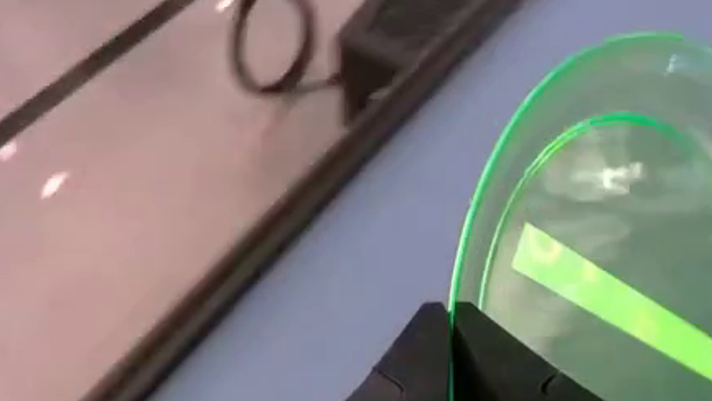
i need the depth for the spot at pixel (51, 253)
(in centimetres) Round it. Approximately 129 centimetres
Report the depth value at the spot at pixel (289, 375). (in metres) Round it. Approximately 0.28 metres
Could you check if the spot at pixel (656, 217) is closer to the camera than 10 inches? Yes
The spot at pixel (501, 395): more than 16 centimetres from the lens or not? No
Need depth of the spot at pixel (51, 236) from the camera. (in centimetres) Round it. Approximately 131 centimetres
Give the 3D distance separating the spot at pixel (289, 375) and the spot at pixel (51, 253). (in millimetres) Approximately 1212 millimetres
